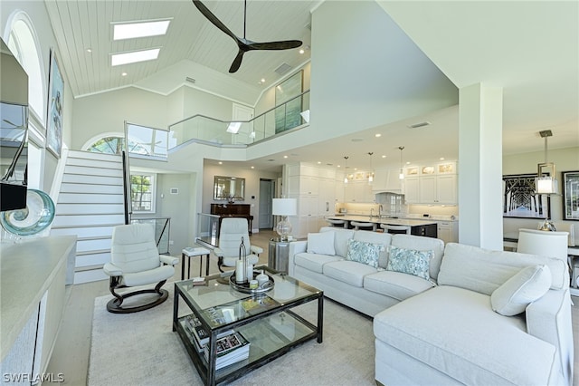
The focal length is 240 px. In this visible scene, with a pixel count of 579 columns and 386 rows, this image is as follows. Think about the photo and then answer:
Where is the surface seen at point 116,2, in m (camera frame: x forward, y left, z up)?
(4.07, 2.91, 3.19)

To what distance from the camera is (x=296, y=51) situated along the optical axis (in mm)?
7664

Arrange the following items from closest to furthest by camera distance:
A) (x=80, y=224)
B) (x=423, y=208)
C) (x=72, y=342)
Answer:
(x=72, y=342) → (x=80, y=224) → (x=423, y=208)

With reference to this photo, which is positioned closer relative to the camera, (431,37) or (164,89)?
(431,37)

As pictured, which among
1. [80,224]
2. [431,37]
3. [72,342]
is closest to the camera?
[431,37]

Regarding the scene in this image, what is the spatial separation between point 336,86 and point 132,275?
4.82 metres

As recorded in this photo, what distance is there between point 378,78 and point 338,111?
3.21 feet

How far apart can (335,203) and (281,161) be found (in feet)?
8.72

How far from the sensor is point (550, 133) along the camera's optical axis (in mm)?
4293

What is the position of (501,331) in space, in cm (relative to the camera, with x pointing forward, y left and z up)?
(157, -138, -89)

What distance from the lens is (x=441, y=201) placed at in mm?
7270

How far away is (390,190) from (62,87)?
30.1 ft

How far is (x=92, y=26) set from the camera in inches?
173

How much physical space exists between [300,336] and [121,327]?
6.27 feet

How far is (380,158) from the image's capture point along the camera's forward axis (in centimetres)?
723

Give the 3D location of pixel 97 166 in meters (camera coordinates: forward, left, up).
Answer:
(5.55, 4.40, 0.61)

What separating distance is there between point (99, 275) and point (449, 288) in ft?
16.4

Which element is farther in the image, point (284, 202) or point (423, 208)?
point (423, 208)

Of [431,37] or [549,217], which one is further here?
[549,217]

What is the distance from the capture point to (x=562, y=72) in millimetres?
2354

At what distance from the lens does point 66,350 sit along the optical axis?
7.27ft

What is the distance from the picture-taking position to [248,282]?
8.50 feet

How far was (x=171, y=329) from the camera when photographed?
8.41ft
